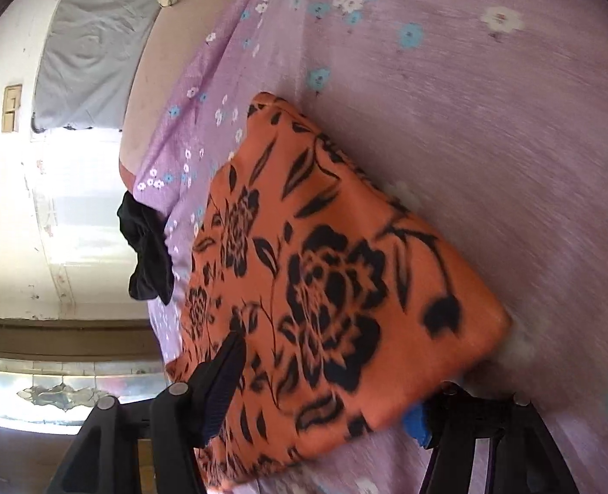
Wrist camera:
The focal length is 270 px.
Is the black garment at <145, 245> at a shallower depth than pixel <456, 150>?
no

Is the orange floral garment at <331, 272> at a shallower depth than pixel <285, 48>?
yes

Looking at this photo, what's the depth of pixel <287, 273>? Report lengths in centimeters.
14 cm

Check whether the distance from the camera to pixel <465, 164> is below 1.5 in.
no

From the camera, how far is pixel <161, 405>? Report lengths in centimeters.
6 cm

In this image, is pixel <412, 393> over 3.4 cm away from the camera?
yes

